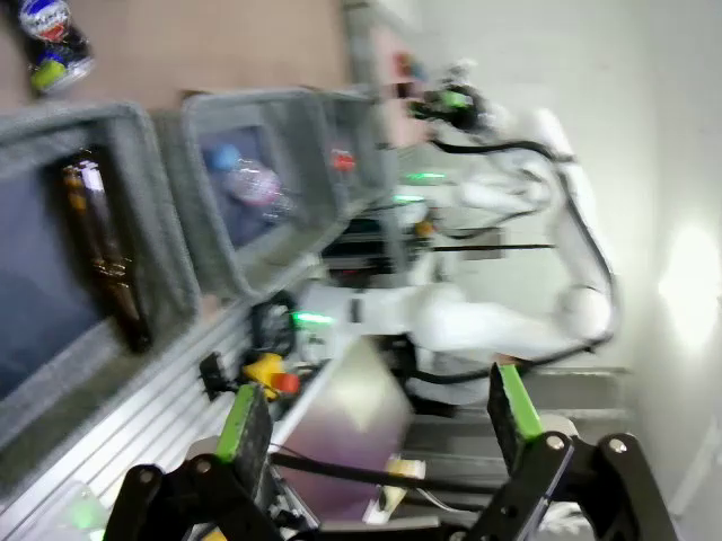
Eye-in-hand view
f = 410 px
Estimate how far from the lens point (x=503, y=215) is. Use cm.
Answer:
approximately 188.7 cm
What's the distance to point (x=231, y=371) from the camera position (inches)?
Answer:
approximately 29.7 in
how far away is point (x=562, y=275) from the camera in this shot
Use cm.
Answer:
approximately 343.4 cm
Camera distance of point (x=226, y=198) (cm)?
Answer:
approximately 53.2 cm
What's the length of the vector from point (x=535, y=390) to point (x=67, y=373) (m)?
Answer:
approximately 4.015 m
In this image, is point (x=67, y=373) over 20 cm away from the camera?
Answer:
yes
